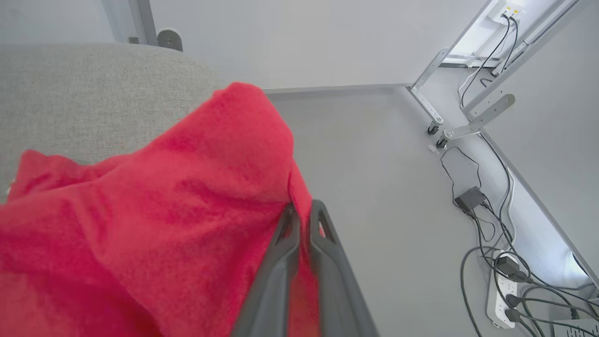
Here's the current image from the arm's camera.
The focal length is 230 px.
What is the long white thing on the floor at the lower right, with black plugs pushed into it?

A power strip

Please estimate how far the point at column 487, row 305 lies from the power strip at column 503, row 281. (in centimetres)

8.7

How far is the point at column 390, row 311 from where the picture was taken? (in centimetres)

45.8

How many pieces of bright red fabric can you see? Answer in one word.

One

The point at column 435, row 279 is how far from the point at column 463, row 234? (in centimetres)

16.6

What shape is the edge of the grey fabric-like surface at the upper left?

Its visible edge is rounded, curving down to the right.

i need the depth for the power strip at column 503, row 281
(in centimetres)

52.9

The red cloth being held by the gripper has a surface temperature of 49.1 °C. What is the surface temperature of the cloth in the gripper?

The cloth's surface temperature is 49.1 °C.

